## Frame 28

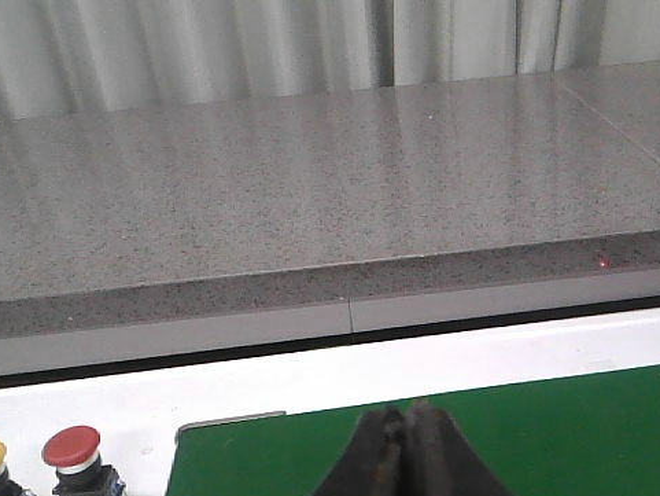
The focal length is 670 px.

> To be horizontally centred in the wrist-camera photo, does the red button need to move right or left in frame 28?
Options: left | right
right
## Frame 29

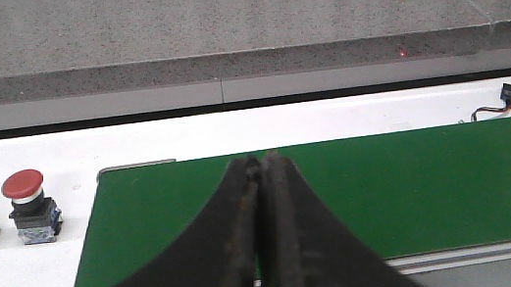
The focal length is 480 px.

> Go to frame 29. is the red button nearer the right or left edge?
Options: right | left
left
